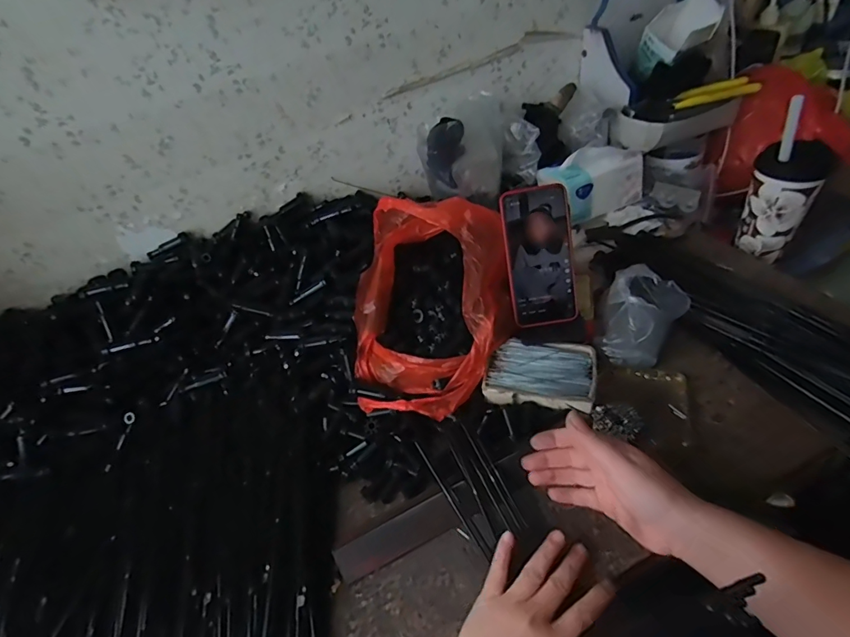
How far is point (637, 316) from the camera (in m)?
0.520
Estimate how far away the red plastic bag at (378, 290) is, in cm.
55.9
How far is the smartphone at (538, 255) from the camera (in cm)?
53.3
